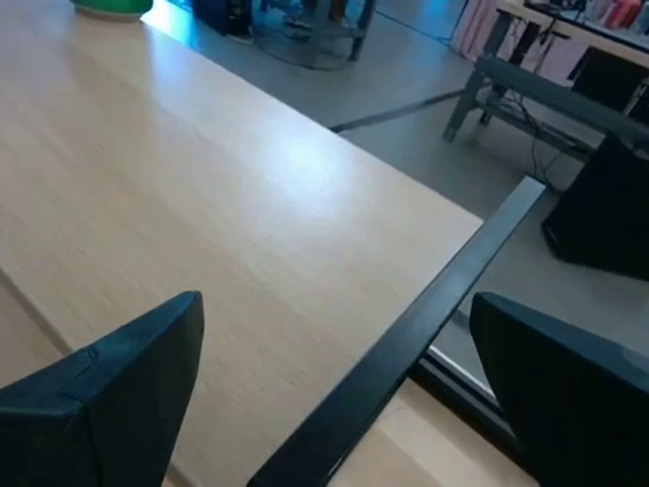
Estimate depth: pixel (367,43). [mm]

4000 mm

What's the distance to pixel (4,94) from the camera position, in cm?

22.4 cm

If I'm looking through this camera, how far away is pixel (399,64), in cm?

378.6 cm

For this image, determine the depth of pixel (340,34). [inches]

132.1 in

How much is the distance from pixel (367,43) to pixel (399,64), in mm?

433 mm

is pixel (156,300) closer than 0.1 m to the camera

no

